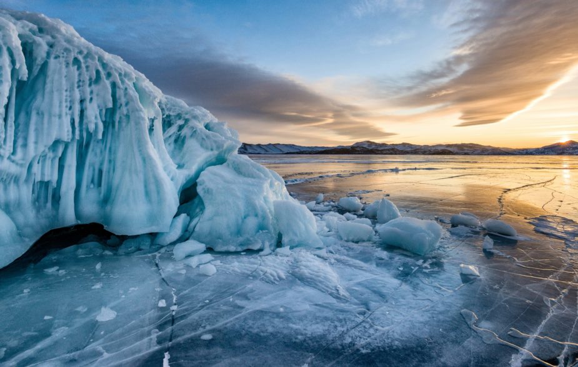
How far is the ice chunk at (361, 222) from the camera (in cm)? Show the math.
Opposite edges: (351, 221), (371, 226)
Actual span ≈ 41.9 cm
Apparent span = √((371 − 351)² + (226 − 221)²) = 21 px
Focal length ≈ 270 px
Depth = focal length × actual span / apparent span = 270 × 41.9 / 21 = 538.7 cm
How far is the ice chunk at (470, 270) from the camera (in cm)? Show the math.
Opposite edges: (459, 269), (479, 272)
Actual span ≈ 24.5 cm
Apparent span = √((479 − 459)² + (272 − 269)²) = 20 px
Depth = focal length × actual span / apparent span = 270 × 24.5 / 20 = 330.8 cm
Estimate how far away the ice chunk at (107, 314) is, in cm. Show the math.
Opposite edges: (96, 315), (116, 315)
Actual span ≈ 17.2 cm
Apparent span = 116 − 96 = 20 px
Depth = focal length × actual span / apparent span = 270 × 17.2 / 20 = 232.2 cm
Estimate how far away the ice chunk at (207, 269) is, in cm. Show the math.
Opposite edges: (198, 269), (216, 269)
Actual span ≈ 21.4 cm
Apparent span = 216 − 198 = 18 px
Depth = focal length × actual span / apparent span = 270 × 21.4 / 18 = 321.0 cm
